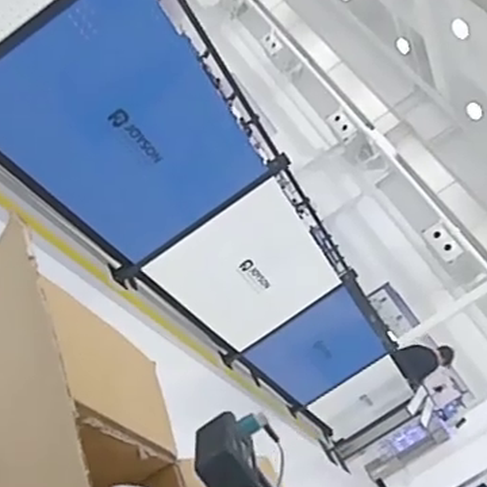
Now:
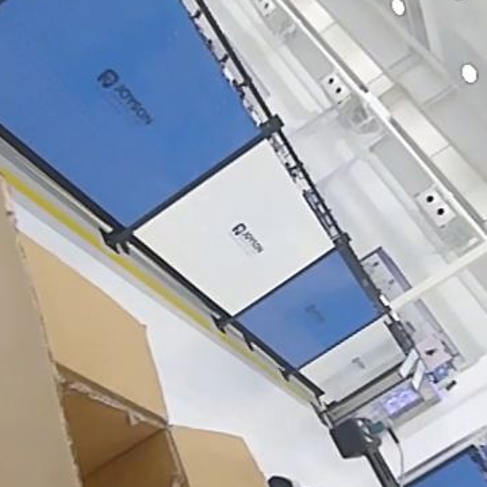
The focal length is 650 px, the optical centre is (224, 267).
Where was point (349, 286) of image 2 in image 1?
[356, 321]
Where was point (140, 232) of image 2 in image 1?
[147, 268]
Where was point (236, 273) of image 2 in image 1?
[243, 310]
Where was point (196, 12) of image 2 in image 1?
[204, 52]
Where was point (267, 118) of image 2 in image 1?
[274, 155]
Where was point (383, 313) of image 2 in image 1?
[391, 349]
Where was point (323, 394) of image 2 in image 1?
[332, 431]
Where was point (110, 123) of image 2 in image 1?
[120, 161]
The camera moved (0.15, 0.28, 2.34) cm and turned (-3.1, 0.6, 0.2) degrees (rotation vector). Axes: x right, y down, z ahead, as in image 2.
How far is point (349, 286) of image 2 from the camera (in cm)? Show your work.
Match in image 1: (356, 321)
Lens distortion: small
Without the rotation = (356, 321) rotated by (3.1, -0.6, -0.2) degrees = (349, 285)
Disparity in y = 285 - 286 = -1 px, too small to triangulate
Depth by eye ~ 521.9 cm
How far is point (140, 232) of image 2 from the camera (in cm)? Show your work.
Match in image 1: (147, 268)
Lens distortion: small
Without the rotation = (147, 268) rotated by (3.1, -0.6, -0.2) degrees = (140, 233)
Disparity in y = 233 - 232 = 1 px, too small to triangulate
Depth by eye ~ 376.8 cm
